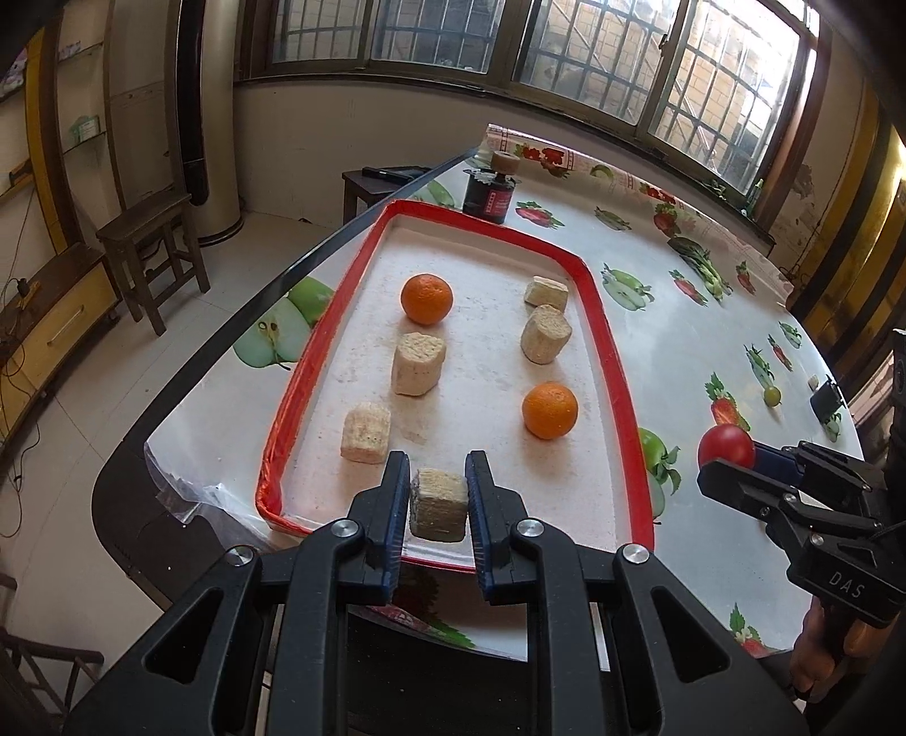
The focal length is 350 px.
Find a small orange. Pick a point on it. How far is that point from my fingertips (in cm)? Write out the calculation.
Where the fingertips would meet: at (434, 462), depth ≈ 13.1 cm
Small orange: at (548, 407), depth ≈ 19.5 cm
Forward = object depth - fingertip depth = 19.5 - 13.1 = 6.4 cm
Right of the fingertips ≈ 6.6 cm
Down from the fingertips ≈ -1.4 cm
Total distance = √(forward² + right² + down²) = √(6.4² + 6.6² + (-1.4)²) = 9.3 cm
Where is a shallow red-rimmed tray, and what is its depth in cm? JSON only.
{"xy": [583, 481], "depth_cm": 19.7}
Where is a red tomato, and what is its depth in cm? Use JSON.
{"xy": [731, 443], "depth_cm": 11.8}
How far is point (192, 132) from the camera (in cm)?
104.4
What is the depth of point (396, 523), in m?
0.086
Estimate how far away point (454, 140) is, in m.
1.245
